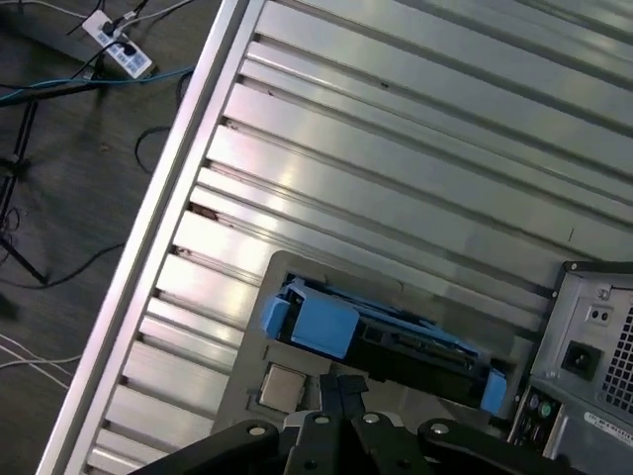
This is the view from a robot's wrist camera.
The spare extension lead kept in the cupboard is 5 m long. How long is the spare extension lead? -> The spare extension lead is 5 m long.
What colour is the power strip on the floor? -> The power strip is white.
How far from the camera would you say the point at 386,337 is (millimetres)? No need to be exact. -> 182 millimetres
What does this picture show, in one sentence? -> A black gripper is over a slatted metal table that holds a grey fixture with a blue and black part in it, next to a metal case.
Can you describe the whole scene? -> A shiny slatted metal table fills most of the view, with a grey fixture holding a blue and black part and a small square metallic piece. A metal case with a round-holed socket and a vented panel sits at the right edge, and a black gripper reaches in from the bottom. To the left, a dark floor has cables and a power strip on it.
